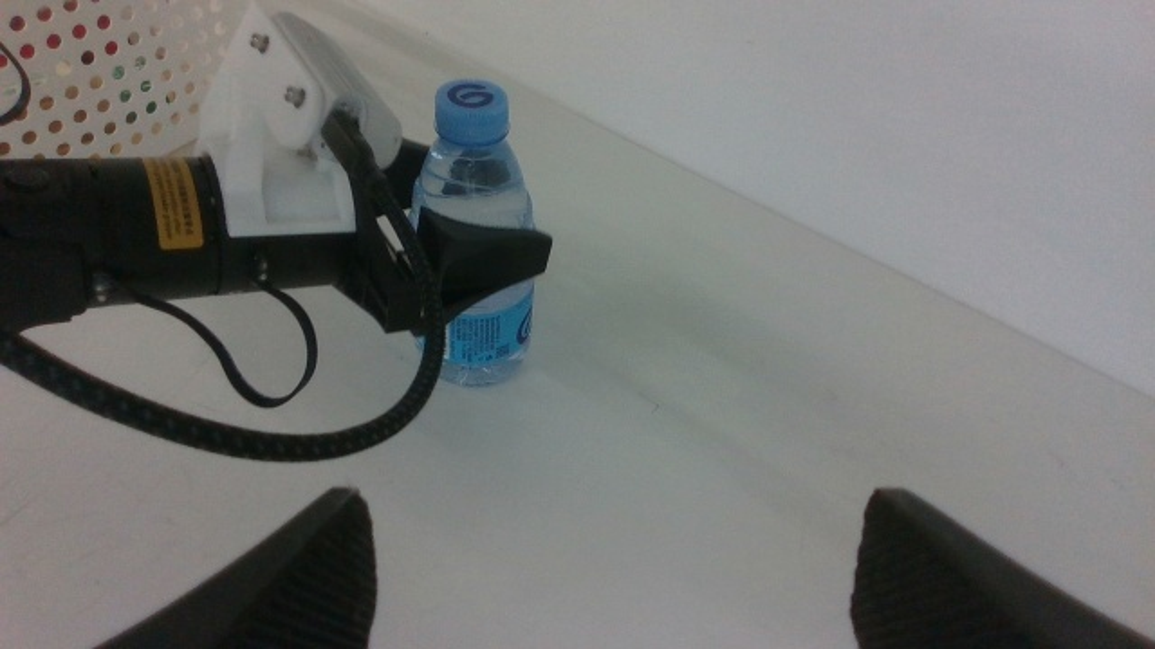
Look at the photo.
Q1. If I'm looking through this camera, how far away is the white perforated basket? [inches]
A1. approximately 20.0 inches

